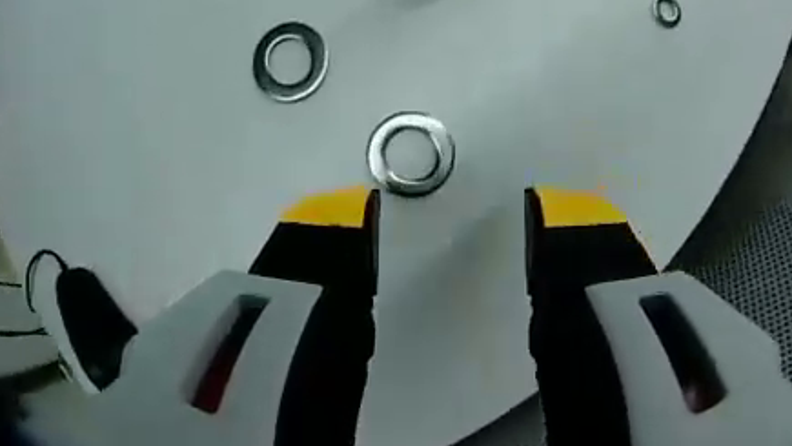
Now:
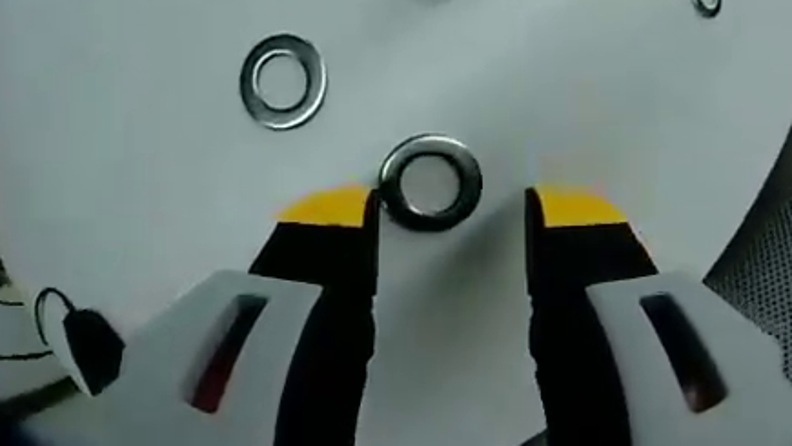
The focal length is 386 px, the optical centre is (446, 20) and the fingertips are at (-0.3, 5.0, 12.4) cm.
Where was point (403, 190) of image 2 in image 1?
[387, 159]
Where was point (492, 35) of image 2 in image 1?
[470, 33]
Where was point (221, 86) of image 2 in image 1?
[233, 67]
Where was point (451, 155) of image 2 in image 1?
[430, 131]
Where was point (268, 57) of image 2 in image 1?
[279, 40]
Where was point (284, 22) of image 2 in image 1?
[292, 13]
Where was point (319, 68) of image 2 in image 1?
[323, 51]
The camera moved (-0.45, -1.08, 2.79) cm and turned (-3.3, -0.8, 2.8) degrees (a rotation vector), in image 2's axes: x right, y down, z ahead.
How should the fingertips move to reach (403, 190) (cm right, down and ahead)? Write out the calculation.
Match in image 1: (387, 159)
Lens distortion: small
Without the rotation = (387, 159) rotated by (3.3, 0.8, -2.8) degrees = (400, 137)
Parallax in y = 137 − 190 = -53 px
Pixels from centre = 137 − 20 = 117 px
Depth = (focal length × move down − pixels from centre × move ahead) / parallax = (386 × (-1.08) − 117 × 2.79) / (-53) = (-416.88 − 326.43) / (-53) = -743.31 / (-53) = 14.0 cm
Right of the camera ≈ -1.7 cm
Down from the camera ≈ 6.6 cm
Offset = (right, down, depth) − fingertips = (-1.7, 6.6, 14.0) − (-0.3, 5.0, 12.4) = (-1.4, 1.6, 1.6) cm
Between the fingers? no
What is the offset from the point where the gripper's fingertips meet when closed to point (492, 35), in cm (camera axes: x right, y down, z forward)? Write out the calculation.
Match in image 1: (470, 33)
Lens distortion: small
Without the rotation = (470, 33) rotated by (3.3, 0.8, -2.8) degrees = (475, 9)
Parallax in y = 9 − 35 = -26 px
Pixels from centre = 9 − 20 = -11 px
Depth = (focal length × move down − pixels from centre × move ahead) / parallax = (386 × (-1.08) − (-11) × 2.79) / (-26) = (-416.88 − (-30.69)) / (-26) = -386.19 / (-26) = 14.9 cm
Right of the camera = (x − centre x) × depth / focal length = (492 − 446) × 14.9 / 386 = 1.8 cm
Down from the camera = (y − centre y) × depth / focal length = (35 − 20) × 14.9 / 386 = 0.6 cm
Offset = (right, down, depth) − fingertips = (1.8, 0.6, 14.9) − (-0.3, 5.0, 12.4) = (2.1, -4.4, 2.5) cm
Between the fingers? no
